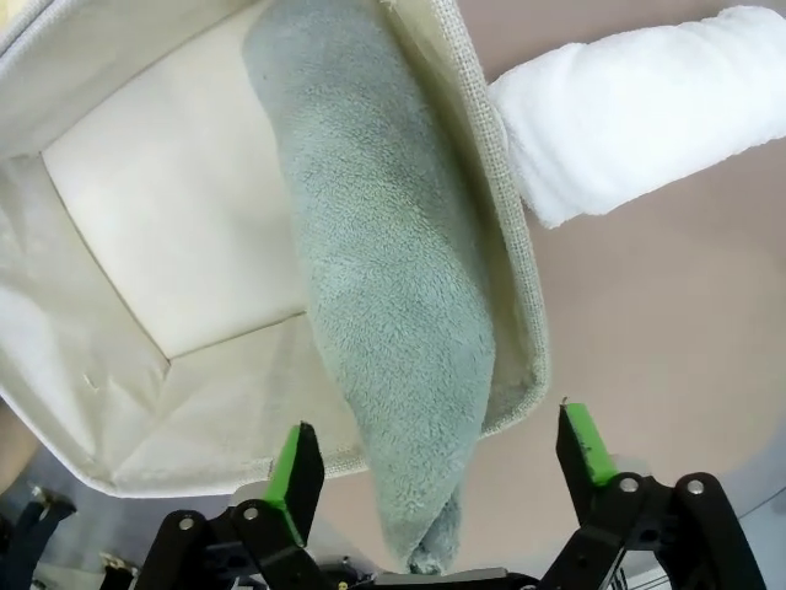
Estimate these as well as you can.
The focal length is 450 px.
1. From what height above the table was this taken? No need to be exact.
26 cm
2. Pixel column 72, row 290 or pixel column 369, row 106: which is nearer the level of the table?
pixel column 72, row 290
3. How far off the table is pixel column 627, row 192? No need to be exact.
7 cm
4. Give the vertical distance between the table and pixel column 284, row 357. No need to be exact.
5 cm
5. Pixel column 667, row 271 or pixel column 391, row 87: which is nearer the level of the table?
pixel column 667, row 271
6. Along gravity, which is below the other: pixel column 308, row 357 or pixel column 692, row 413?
pixel column 692, row 413
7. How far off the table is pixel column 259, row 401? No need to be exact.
8 cm
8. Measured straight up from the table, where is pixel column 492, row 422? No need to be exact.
14 cm
